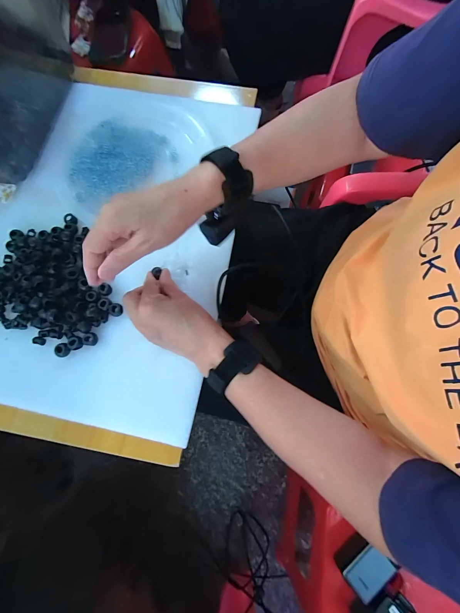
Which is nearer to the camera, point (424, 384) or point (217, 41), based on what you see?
point (424, 384)

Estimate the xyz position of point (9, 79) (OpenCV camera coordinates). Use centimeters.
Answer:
(-34.3, -35.3, 40.9)

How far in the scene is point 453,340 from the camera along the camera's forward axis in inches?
7.96

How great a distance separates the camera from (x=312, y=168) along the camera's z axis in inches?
12.13

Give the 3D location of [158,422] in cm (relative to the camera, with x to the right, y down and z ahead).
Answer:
(-9.1, 14.8, 33.5)

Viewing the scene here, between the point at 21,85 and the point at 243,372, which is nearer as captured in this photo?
the point at 243,372

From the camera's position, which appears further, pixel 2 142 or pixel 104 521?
pixel 104 521

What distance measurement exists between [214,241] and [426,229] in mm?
220

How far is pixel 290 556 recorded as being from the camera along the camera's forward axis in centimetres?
71.2

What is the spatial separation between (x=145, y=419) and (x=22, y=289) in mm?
242

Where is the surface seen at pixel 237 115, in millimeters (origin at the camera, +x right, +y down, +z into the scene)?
(14, -337, 465)

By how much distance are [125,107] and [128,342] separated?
1.335 ft

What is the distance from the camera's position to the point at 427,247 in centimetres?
22.3

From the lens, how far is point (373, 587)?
0.462 m

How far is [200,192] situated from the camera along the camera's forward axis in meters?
0.259

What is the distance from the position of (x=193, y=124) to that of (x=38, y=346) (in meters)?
0.421

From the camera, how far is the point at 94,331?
1.177 feet

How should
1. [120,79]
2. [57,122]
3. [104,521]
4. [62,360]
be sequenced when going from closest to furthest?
[62,360], [57,122], [120,79], [104,521]

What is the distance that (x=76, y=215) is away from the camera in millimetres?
399

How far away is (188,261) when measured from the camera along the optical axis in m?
0.388

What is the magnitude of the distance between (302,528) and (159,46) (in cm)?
140.5

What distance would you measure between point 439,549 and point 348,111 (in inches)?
15.40

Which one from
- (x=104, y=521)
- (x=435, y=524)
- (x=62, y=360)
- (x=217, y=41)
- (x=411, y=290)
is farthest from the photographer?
(x=217, y=41)
